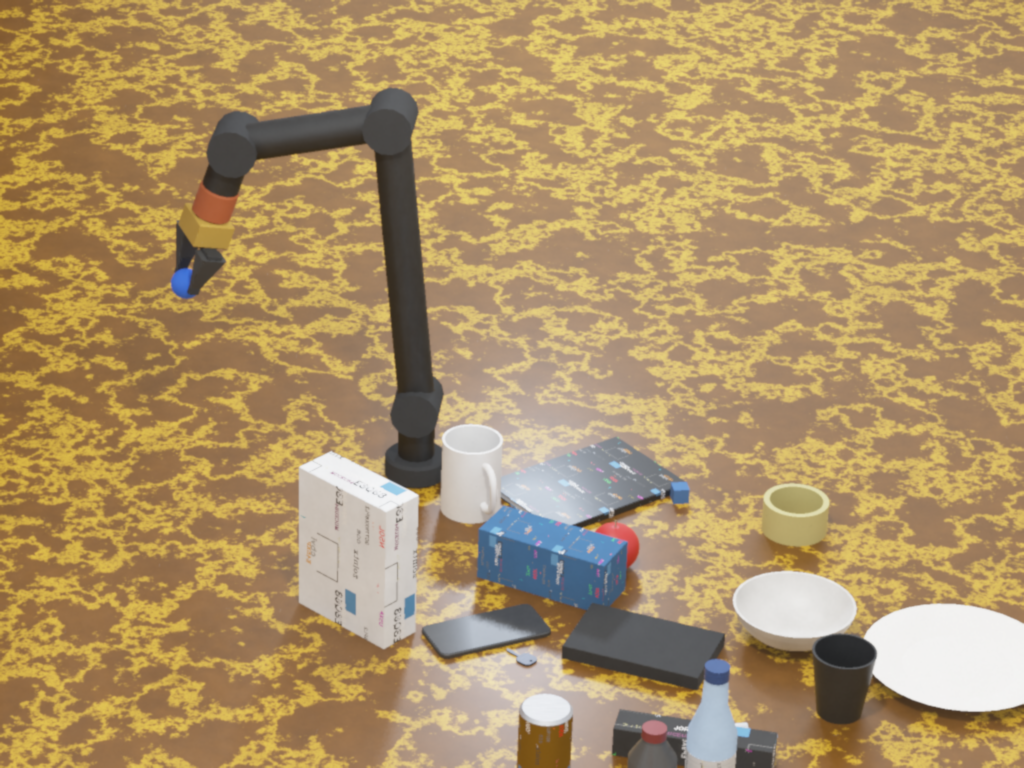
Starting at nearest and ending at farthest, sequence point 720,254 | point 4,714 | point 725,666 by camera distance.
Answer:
point 725,666, point 4,714, point 720,254

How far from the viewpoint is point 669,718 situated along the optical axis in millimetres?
3945

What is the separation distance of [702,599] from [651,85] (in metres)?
1.787

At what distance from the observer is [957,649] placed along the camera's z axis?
4.176 m

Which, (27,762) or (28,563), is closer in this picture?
(27,762)

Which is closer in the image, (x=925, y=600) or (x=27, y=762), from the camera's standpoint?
(x=27, y=762)

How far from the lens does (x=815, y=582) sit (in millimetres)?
4243

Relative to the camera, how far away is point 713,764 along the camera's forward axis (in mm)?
3740

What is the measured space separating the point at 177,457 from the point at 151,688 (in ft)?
1.964

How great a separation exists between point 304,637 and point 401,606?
0.138 meters

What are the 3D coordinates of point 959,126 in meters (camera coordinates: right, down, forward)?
(0.816, -0.469, 5.725)

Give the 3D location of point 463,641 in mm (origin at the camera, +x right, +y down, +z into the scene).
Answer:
(-64, 340, 4145)

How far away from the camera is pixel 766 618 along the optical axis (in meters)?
4.225

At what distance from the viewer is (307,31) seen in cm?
602.1

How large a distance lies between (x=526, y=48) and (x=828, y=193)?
2.651ft

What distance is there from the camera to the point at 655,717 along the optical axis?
3.946 meters

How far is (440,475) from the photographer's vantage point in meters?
4.515

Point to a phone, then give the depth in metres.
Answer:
(486, 631), 4.168 metres
